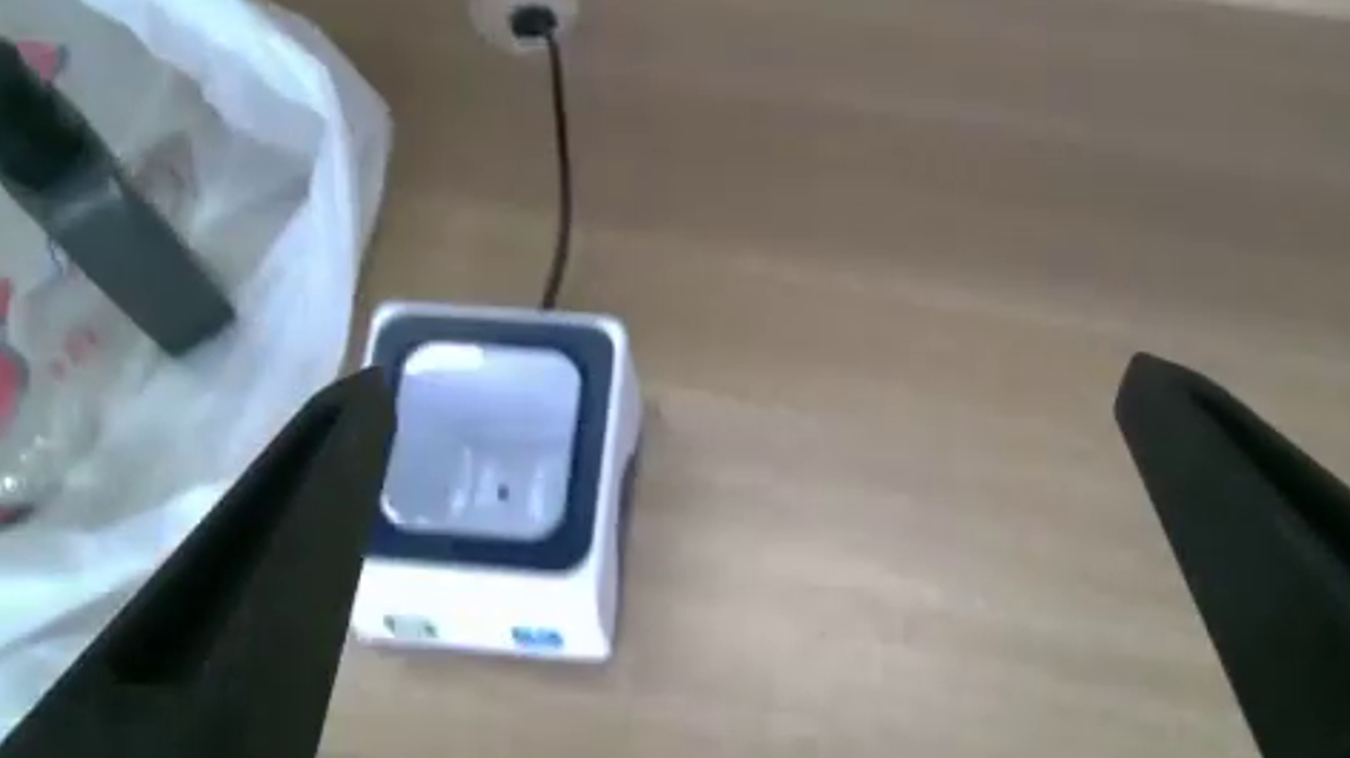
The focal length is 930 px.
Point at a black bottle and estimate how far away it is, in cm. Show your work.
Position in the image: (41, 147)
Edge pixels: (32, 216), (105, 143)
Span in the image = sqrt((105 - 32)**2 + (216 - 143)**2) = 103 px
Actual span ~ 3.7 cm
Depth = focal length * actual span / span in the image = 930 * 3.7 / 103 = 33.4 cm
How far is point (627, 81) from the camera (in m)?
0.499
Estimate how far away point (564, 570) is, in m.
0.307
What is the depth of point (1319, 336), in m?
0.435
